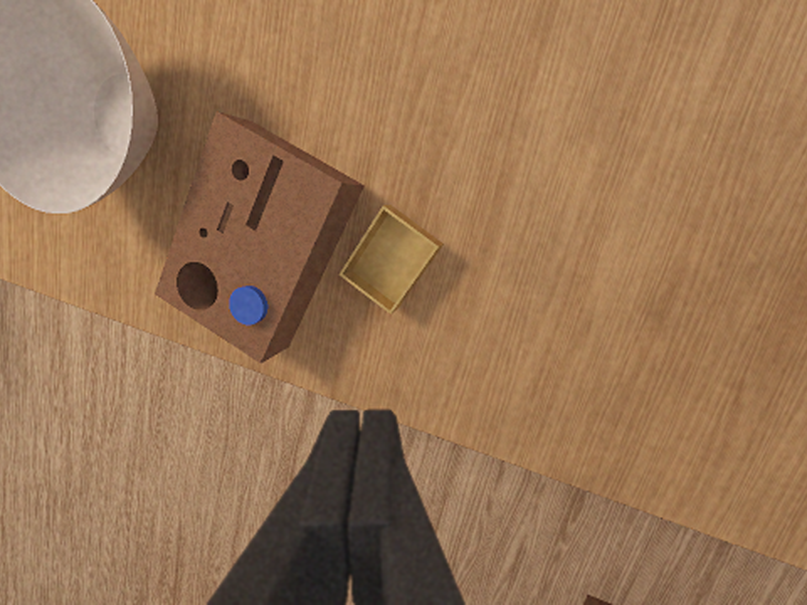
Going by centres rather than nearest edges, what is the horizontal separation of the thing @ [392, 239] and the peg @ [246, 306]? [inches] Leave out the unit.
5.4
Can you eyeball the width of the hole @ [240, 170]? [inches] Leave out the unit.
0.7
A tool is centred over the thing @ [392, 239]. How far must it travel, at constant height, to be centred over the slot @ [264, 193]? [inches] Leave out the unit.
4.9
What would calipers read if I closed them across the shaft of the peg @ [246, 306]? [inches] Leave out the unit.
1.5
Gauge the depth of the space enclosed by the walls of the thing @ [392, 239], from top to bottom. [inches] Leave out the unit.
1.0
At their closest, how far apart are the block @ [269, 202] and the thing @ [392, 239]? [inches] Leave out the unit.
0.9
